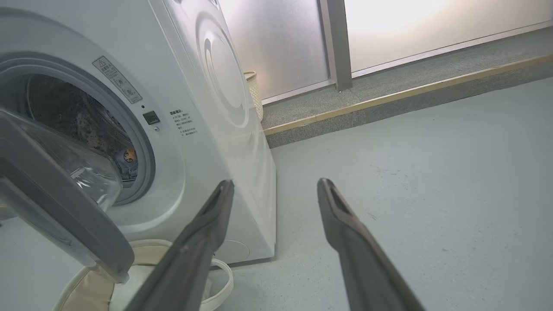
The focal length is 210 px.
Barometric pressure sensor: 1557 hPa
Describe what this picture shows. A white front-loading washing machine stands open with laundry inside, on a pale floor near frosted panels, with two dark gripper fingers in the foreground.
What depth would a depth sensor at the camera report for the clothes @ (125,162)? Roughly 55.3 cm
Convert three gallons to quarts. 12 quarts
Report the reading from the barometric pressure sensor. 1557 hPa
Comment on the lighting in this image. Bright light comes through the frosted panels at the back, leaving the foreground dimmer.
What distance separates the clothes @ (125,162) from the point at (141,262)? Roughly 27.2 cm
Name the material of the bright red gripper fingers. The gripper fingers are dark grey or black, not bright red, and their material isn't clear.
